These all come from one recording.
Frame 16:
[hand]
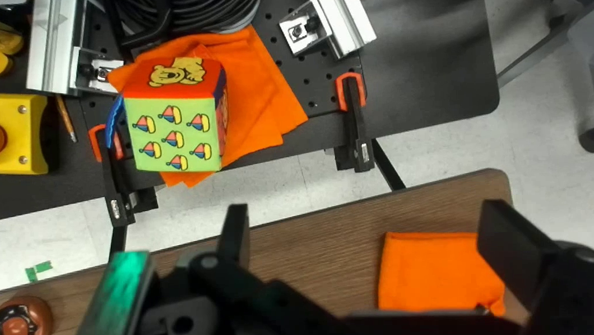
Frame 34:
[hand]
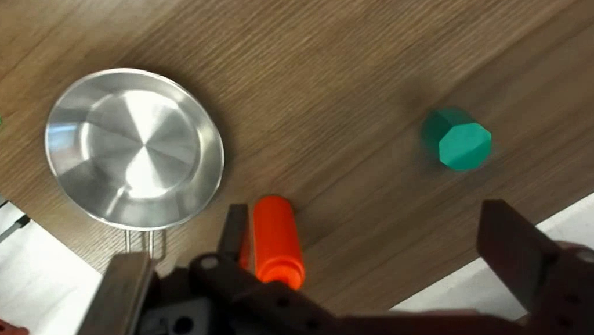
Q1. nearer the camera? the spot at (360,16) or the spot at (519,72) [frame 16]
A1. spot at (360,16)

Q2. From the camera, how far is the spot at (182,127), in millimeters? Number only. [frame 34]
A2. 345

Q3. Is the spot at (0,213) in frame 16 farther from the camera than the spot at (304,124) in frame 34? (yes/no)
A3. yes

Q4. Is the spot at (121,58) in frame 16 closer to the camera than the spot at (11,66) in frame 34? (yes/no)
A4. no

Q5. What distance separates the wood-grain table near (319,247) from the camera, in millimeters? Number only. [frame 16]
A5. 499

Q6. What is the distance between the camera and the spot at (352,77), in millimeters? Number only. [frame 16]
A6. 459

